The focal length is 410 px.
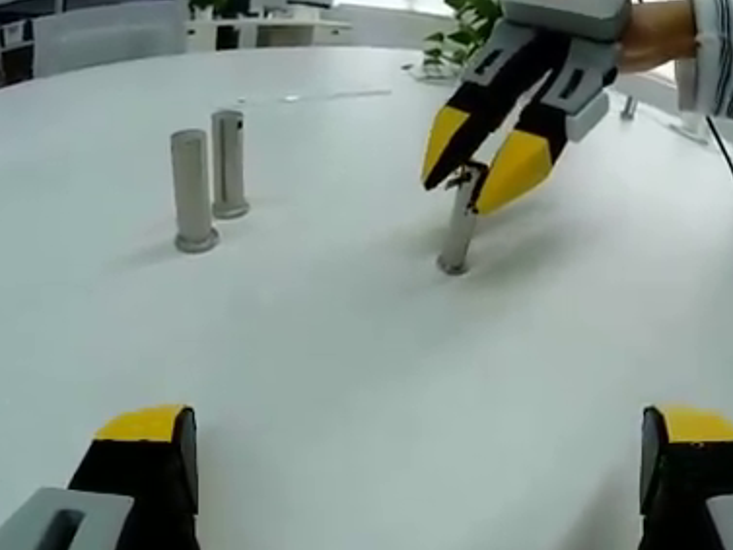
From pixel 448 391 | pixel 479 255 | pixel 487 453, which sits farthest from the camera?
pixel 479 255

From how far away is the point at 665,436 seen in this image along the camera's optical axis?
7.7 cm

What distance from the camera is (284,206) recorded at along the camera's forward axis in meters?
0.269

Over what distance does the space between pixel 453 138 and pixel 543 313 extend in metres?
0.105

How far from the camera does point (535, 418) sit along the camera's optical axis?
14.9 centimetres

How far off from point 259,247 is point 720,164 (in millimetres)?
1046

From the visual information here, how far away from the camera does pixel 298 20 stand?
9.240 ft

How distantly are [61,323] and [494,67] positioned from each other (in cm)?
26.9

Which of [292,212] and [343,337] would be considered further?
[292,212]

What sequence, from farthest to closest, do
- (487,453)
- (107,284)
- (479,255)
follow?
(479,255), (107,284), (487,453)

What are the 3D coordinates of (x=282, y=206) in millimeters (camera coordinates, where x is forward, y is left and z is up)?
(268, 56, 44)

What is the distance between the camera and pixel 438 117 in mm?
213

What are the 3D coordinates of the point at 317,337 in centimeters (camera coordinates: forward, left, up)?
(17.7, 2.1, -2.7)

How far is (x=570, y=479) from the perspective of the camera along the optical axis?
125 mm

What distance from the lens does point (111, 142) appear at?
1.098 ft

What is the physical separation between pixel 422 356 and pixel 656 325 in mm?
149

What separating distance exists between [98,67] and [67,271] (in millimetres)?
841

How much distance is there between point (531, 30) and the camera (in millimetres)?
204

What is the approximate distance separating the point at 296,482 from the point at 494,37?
25.6 centimetres

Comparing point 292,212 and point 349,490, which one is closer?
point 349,490

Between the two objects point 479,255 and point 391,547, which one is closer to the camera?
point 391,547

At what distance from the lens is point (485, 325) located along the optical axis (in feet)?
0.635

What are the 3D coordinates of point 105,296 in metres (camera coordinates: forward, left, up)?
(0.177, 0.131, -0.014)
